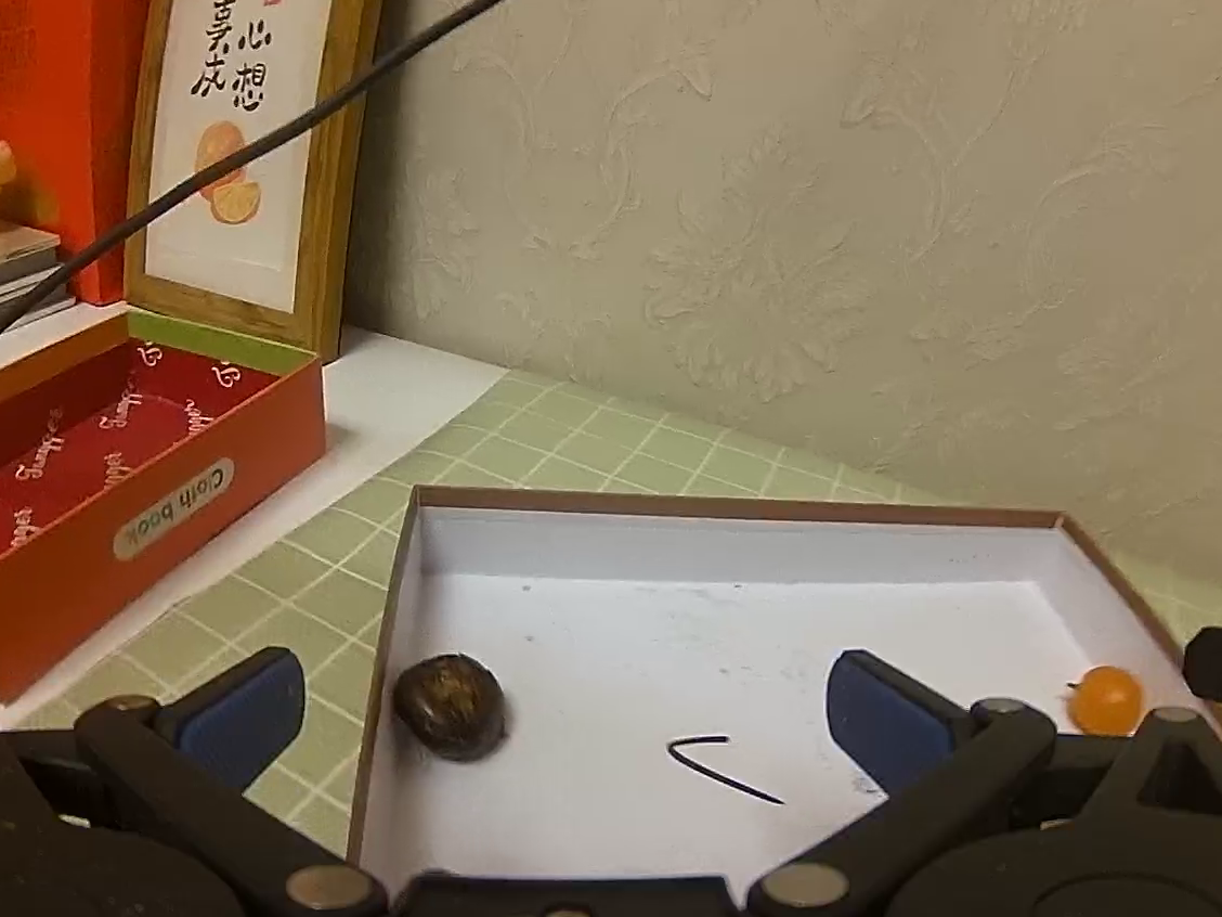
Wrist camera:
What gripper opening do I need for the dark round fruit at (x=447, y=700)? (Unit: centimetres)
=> 3.8 centimetres
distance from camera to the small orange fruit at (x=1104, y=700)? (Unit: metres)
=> 0.273 metres
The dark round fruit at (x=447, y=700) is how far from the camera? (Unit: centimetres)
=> 25.6 centimetres
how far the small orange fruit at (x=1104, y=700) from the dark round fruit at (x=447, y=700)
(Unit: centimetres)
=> 26.4 centimetres
